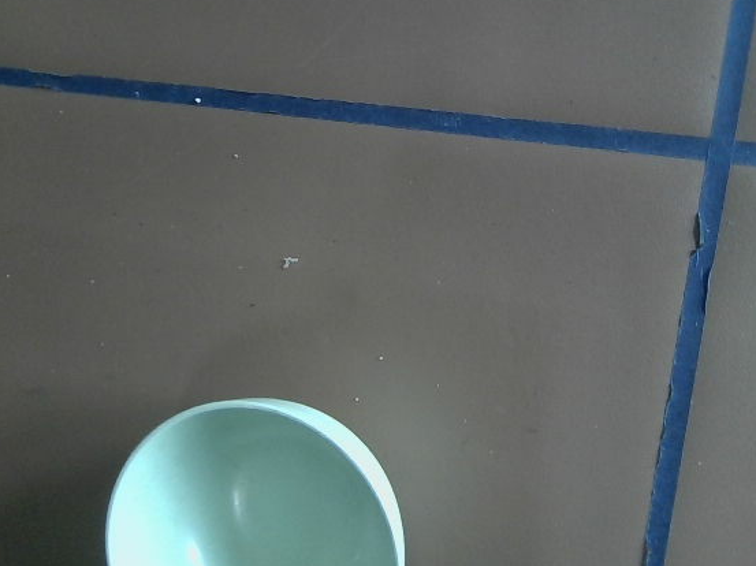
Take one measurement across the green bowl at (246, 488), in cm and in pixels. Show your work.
Physical size ~ 12.2 cm
Edge pixels: (114, 490), (391, 490)
Size in pixels = 391 - 114 = 277 px
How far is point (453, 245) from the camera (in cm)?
30.4
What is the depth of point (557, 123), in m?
0.29
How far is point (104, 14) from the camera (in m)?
0.33
